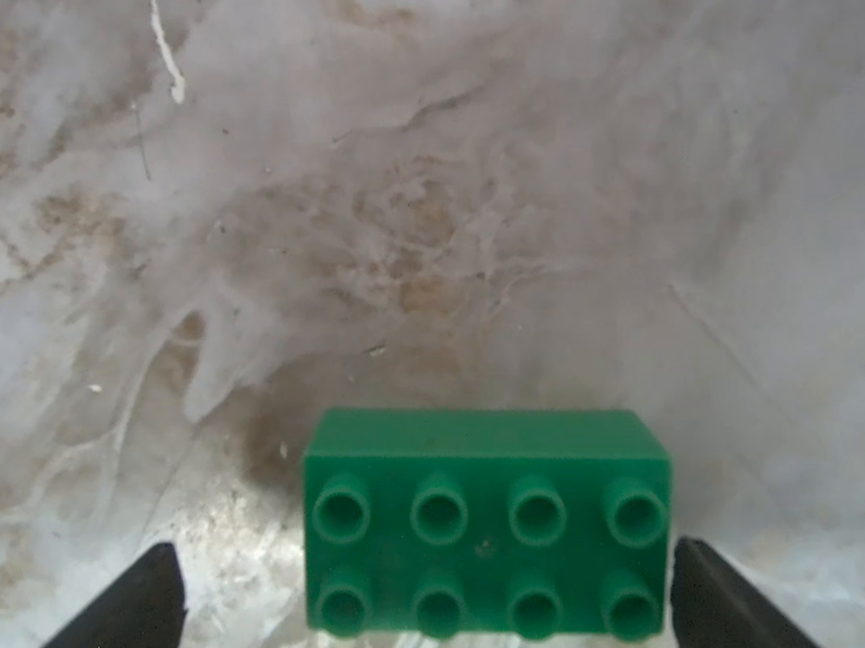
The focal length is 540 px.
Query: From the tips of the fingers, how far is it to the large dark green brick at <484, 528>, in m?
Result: 0.014
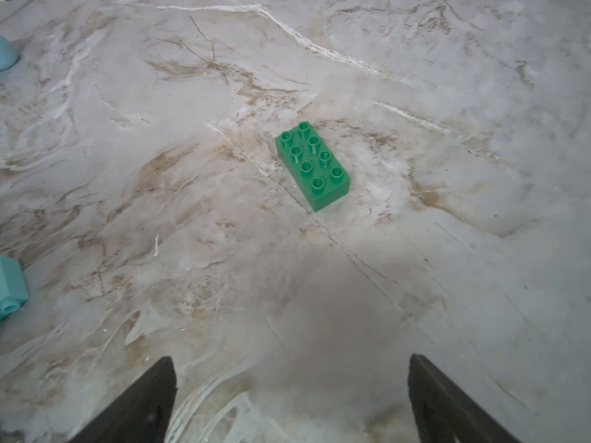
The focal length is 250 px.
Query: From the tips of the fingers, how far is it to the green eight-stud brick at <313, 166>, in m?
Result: 0.131
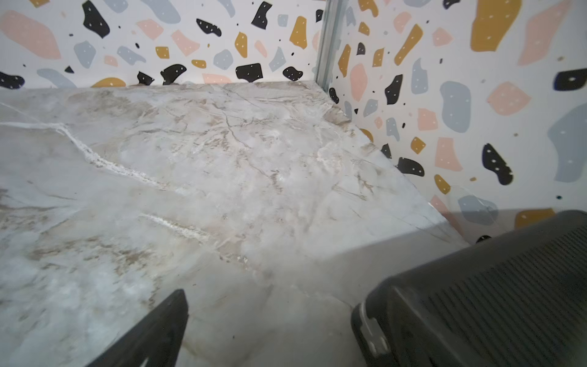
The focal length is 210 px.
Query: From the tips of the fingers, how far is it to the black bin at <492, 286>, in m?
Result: 0.106
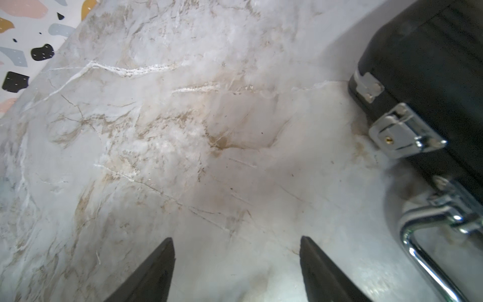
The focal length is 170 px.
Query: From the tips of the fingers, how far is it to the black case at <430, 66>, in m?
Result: 0.125
